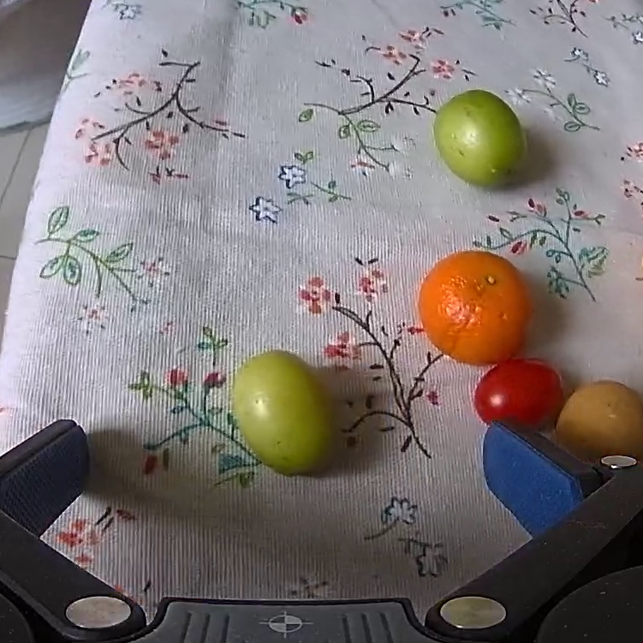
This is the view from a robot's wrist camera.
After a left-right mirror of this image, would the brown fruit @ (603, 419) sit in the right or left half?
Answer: Left.
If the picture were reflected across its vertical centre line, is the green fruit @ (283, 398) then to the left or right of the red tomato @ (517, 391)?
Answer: Right.
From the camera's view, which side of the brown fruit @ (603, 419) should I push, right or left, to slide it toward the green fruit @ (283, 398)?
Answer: Right.
